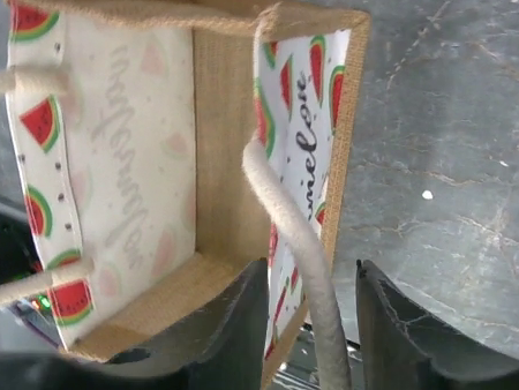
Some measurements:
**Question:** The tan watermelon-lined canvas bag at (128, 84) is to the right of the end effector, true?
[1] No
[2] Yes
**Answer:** [1]

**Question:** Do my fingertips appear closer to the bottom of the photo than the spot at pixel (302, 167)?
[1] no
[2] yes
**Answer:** [2]

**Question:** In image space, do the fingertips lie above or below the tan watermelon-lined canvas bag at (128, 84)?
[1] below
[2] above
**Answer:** [1]

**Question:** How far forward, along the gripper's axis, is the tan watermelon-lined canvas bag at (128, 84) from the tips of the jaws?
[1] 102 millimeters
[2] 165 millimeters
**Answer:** [2]

